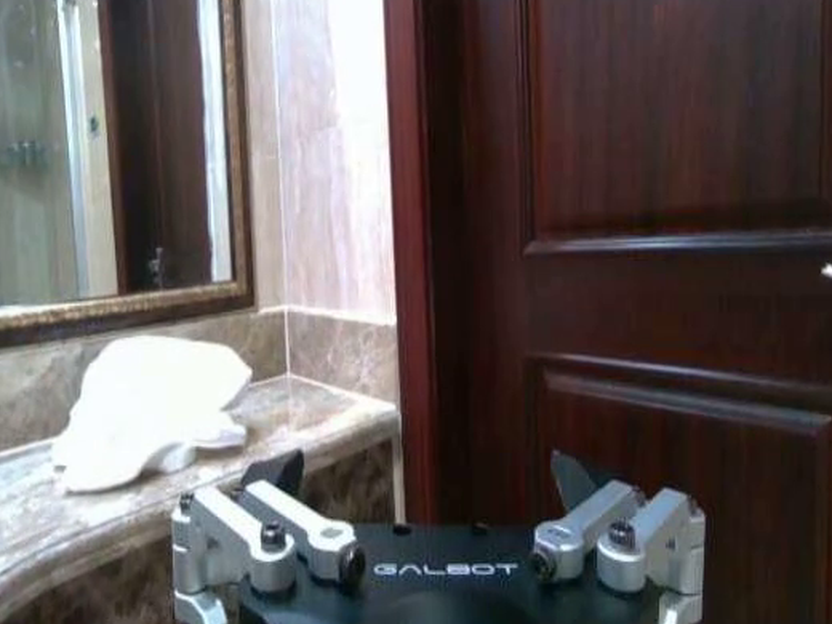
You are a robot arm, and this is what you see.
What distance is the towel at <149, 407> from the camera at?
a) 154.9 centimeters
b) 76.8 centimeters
b
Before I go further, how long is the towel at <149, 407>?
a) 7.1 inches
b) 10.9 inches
b
